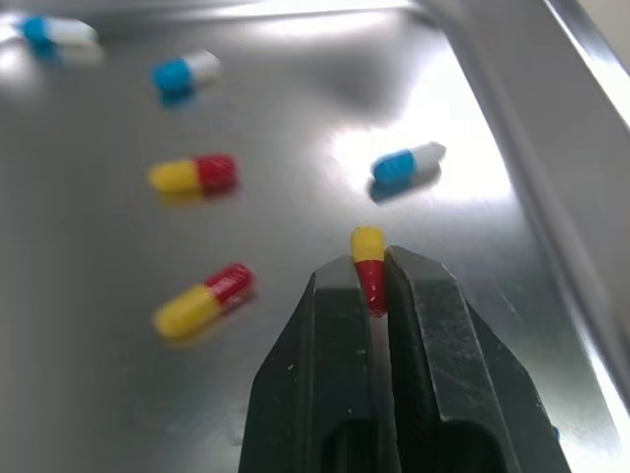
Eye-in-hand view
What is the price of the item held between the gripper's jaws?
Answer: The price of that item cannot be determined from the photo.
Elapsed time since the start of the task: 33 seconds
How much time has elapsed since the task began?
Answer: According to the information provided, 33 seconds have elapsed since the task began.
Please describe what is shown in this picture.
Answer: A dark gripper holds a red and yellow capsule above a shiny metal surface on which other red and yellow capsules and several blue and white capsules are scattered.
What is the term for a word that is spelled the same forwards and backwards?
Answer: Such a word is called a palindrome.
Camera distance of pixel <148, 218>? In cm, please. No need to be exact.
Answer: Roughly 13 centimetres.
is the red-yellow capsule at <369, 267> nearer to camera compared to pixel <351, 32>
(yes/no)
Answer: Yes.
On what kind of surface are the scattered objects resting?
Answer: A shiny metal tray
